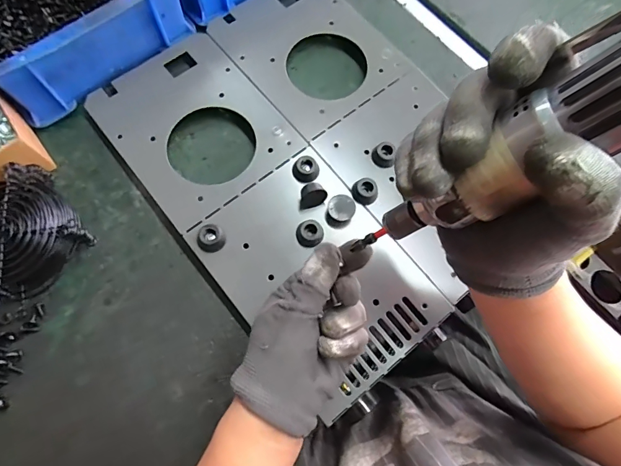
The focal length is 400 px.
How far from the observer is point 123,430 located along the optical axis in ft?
1.063

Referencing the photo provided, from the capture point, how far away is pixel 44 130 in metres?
0.404

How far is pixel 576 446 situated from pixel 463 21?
1.439 ft

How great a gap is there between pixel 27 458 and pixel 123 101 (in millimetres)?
326

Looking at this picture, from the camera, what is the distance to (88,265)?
36.8 centimetres

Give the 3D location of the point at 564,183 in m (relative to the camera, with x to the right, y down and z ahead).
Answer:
(0.092, -0.018, 0.143)

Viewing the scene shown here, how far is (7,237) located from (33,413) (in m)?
0.147

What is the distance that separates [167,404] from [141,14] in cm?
36.0

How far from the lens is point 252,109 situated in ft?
1.317

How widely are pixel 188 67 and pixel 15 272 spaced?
25.5 centimetres

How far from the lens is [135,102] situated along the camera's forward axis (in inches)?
15.84

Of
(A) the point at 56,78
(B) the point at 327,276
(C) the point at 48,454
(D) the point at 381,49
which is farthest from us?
(D) the point at 381,49

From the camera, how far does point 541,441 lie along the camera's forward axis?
11.81 inches

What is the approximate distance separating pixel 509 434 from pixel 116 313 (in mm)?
349

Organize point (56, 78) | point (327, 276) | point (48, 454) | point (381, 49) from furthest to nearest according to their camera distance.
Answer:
point (381, 49) > point (56, 78) > point (48, 454) > point (327, 276)

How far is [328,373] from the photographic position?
27.8 cm

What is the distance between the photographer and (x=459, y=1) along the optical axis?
48.1 centimetres

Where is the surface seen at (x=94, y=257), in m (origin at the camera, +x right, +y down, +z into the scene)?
(-0.201, 0.023, 0.370)

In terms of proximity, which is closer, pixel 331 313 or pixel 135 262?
pixel 331 313

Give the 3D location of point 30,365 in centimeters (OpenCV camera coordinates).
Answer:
(-23.9, 11.3, 33.8)

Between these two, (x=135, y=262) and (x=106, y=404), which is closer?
(x=106, y=404)

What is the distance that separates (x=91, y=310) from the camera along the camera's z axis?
0.355 meters

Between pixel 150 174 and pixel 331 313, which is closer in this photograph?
pixel 331 313
